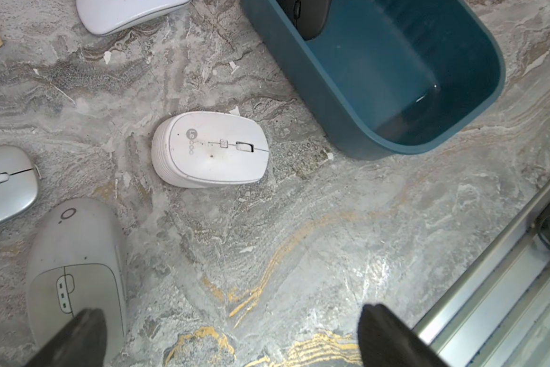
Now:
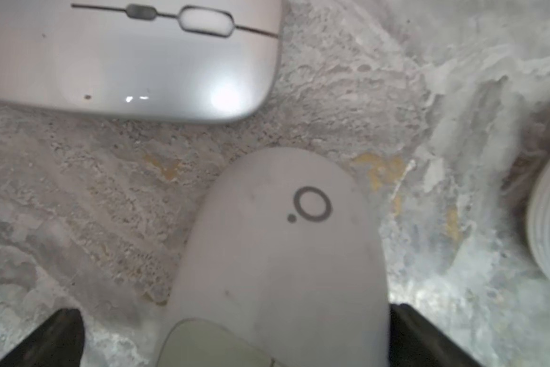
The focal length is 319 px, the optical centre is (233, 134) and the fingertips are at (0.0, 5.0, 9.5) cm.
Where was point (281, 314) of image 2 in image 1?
[58, 250]
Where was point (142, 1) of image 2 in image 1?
out of view
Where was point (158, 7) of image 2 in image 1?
out of view
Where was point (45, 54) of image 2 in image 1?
out of view
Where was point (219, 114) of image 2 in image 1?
[21, 208]
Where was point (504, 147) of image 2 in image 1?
[146, 154]
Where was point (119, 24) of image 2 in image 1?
out of view
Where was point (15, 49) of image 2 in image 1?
out of view
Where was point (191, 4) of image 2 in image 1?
out of view
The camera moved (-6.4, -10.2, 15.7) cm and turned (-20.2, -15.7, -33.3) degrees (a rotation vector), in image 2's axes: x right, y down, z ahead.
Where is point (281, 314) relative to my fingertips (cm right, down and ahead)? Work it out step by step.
Same point in image 1: (58, 250)
Lens distortion: small
With the camera's turn undone = (58, 250) rotated by (20.2, 15.7, 33.3) degrees = (157, 56)
Parallax in y = 56 - 314 = -258 px
Pixels from centre = 56 - 134 = -78 px
Depth = (focal length * move down - pixels from centre * move ahead) / parallax = (319 * (-10.2) - (-78) * 15.7) / (-258) = (-3253.8 - (-1224.6)) / (-258) = -2029.2 / (-258) = 7.9 cm
Right of the camera: about 1.2 cm
Down from the camera: about 4.2 cm
From the fingertips = (right, down, depth) - fingertips = (1.2, 4.2, 7.9) - (0.0, 5.0, 9.5) = (1.2, -0.8, -1.6) cm
Between the fingers? maybe
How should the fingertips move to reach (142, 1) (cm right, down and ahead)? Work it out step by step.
Same point in image 1: out of view, so can't triangulate
Depth: about 9.3 cm
Right of the camera: about -2.6 cm
Down from the camera: about -3.6 cm
From the fingertips = (right, down, depth) - fingertips = (-2.6, -3.6, 9.3) - (0.0, 5.0, 9.5) = (-2.6, -8.6, -0.2) cm
Between the fingers? no
